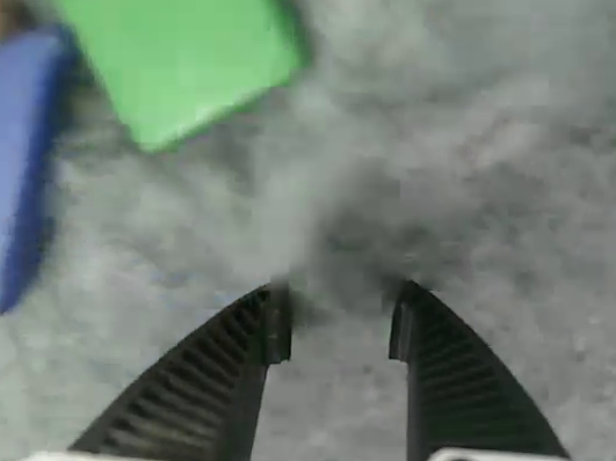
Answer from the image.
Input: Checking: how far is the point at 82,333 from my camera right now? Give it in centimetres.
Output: Looks like 13.9 cm.
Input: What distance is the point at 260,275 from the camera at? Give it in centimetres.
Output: Roughly 12.6 cm from the viewpoint.
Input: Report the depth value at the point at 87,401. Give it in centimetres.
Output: Somewhere near 15.0 cm.
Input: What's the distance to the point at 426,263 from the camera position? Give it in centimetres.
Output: Estimated at 12.2 cm.
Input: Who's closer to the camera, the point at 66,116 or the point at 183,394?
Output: That would be the point at 183,394.
